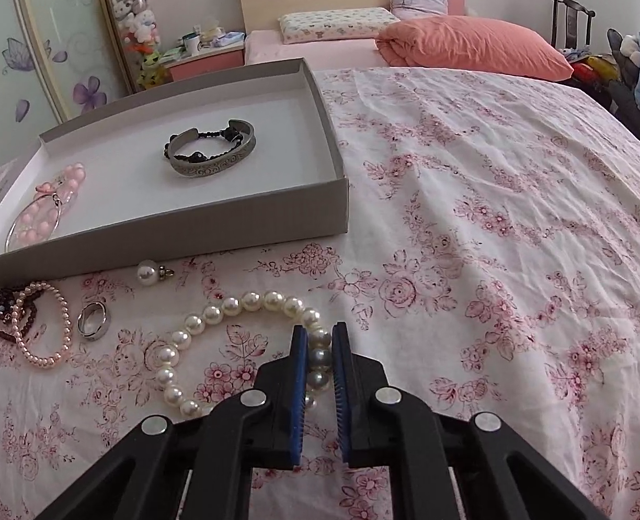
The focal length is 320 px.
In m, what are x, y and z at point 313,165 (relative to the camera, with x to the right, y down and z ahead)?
(-0.004, -0.060, 0.201)

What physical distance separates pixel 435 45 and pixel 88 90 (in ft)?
5.652

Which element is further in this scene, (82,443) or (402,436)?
(82,443)

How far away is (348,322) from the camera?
0.135 metres

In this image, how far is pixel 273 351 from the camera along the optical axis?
5.07 inches

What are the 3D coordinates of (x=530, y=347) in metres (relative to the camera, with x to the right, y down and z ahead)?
(0.091, 0.038, 0.114)

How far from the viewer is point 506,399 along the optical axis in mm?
105

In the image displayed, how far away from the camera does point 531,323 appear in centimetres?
12.5

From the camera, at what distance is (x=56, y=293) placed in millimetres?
147

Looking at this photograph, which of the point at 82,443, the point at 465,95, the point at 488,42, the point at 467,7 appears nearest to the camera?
the point at 82,443

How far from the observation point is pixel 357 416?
0.235 feet

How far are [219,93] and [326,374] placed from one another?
0.912 ft

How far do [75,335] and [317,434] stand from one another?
5.36 inches

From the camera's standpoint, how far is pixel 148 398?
4.54 inches

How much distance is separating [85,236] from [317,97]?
0.178 metres

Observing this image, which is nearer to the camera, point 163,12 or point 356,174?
point 356,174

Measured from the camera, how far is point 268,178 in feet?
0.647
